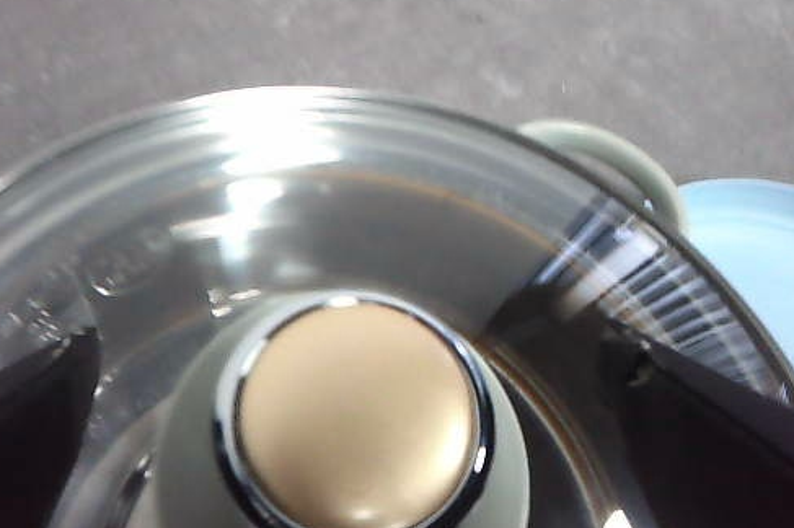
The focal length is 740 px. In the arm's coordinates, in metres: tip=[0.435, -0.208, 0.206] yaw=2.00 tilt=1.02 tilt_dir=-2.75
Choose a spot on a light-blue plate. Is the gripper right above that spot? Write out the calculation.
Light-blue plate: pixel (783, 242)
Where the gripper would land: (350, 347)
Gap right in the picture ≈ 0.229 m
Gap up in the picture ≈ 0.152 m
Picture right, in the arm's axes = (cos(yaw), sin(yaw)) = (cos(2.00), sin(2.00)) = (-0.416, 0.909)
Picture up, in the arm's axes = (-sin(yaw), cos(yaw)) = (-0.909, -0.416)
Move = gap right × picture right + gap up × picture up = 0.229 × (-0.416, 0.909) + 0.152 × (-0.909, -0.416) = (-0.233, 0.145) m
Target = tip + move = (0.435, -0.208) + (-0.233, 0.145) = (0.202, -0.063) m
Length of the move = √((-0.233)² + 0.145²) = 0.274 m
Lined up (within 0.02 m)? 0.274 ≥ 0.02, so no
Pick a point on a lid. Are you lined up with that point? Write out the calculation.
Lid: pixel (149, 230)
Where the gripper would land: (350, 347)
Gap right in the picture ≈ -0.056 m
Gap up in the picture ≈ 0.066 m
Picture right, in the arm's axes = (cos(yaw), sin(yaw)) = (cos(2.00), sin(2.00)) = (-0.416, 0.909)
Picture up, in the arm's axes = (-sin(yaw), cos(yaw)) = (-0.909, -0.416)
Move = gap right × picture right + gap up × picture up = -0.056 × (-0.416, 0.909) + 0.066 × (-0.909, -0.416) = (-0.037, -0.078) m
Target = tip + move = (0.435, -0.208) + (-0.037, -0.078) = (0.398, -0.286) m
Length of the move = √((-0.037)² + (-0.078)²) = 0.086 m
Lined up (within 0.02 m)? 0.086 ≥ 0.02, so no
